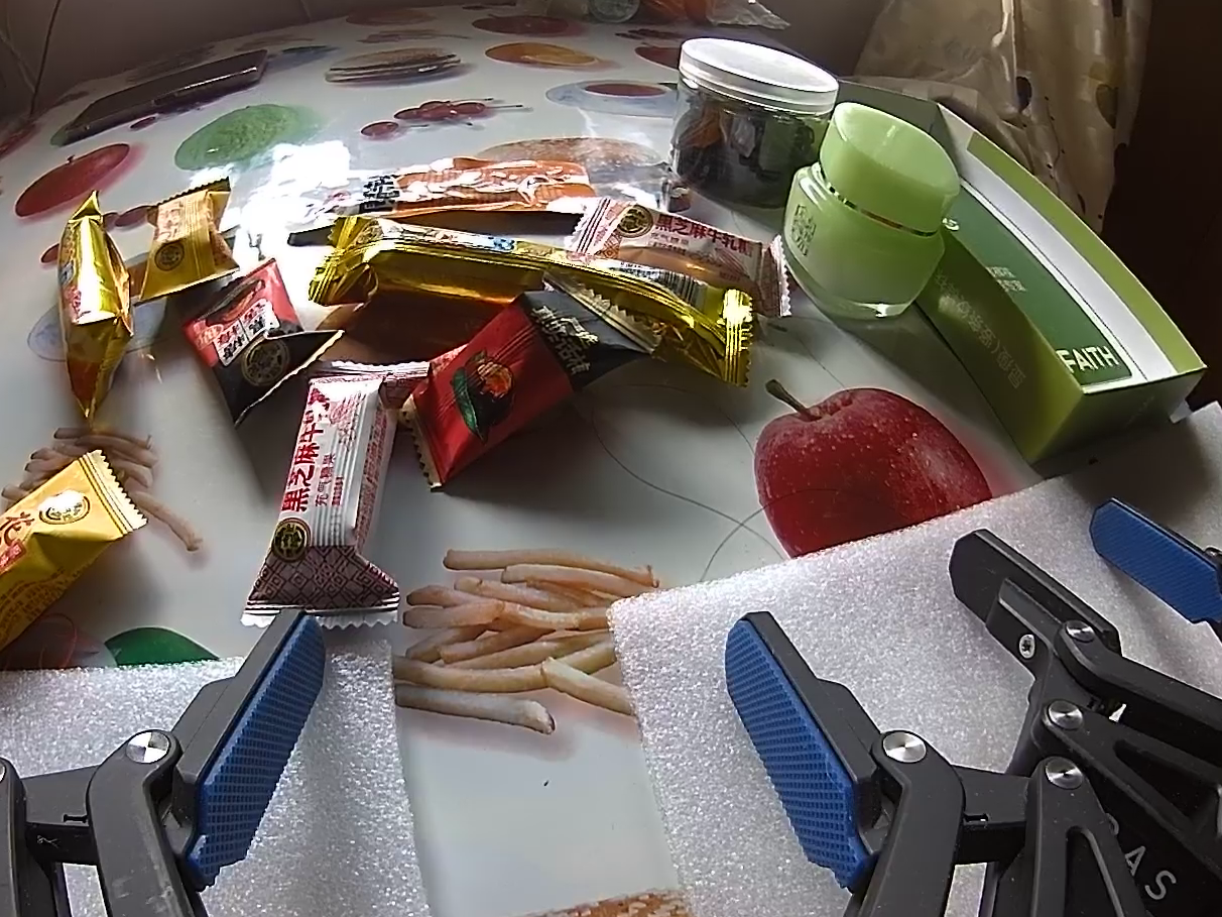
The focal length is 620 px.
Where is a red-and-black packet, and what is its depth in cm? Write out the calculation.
Pixel: (550, 342)
Opposite edges: (413, 433), (615, 305)
Size in pixels = sqrt((615 - 413)**2 + (433 - 305)**2) = 239 px
Physical size ~ 6.1 cm
Distance = focal length * physical size / size in pixels = 620 * 6.1 / 239 = 15.8 cm
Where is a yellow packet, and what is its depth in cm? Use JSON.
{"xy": [45, 543], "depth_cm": 11.8}
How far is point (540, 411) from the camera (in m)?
0.151
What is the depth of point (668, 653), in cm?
12.1
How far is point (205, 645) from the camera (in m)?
0.123
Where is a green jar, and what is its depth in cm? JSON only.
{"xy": [868, 210], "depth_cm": 16.2}
